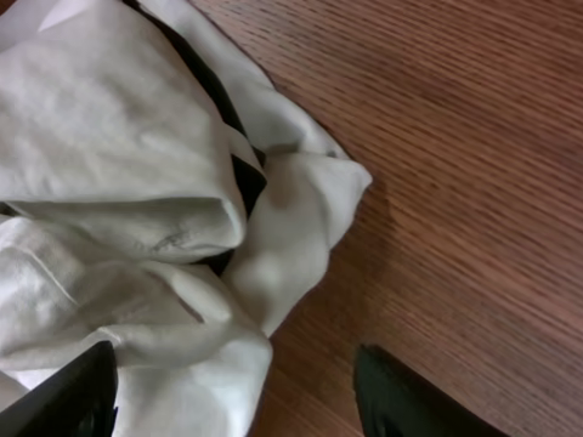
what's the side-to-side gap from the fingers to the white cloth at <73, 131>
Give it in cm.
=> left by 4.9 cm
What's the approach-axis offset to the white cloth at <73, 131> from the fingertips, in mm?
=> 40 mm
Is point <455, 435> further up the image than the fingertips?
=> no
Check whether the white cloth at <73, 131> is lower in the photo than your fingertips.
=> no
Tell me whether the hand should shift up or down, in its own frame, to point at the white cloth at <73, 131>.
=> up
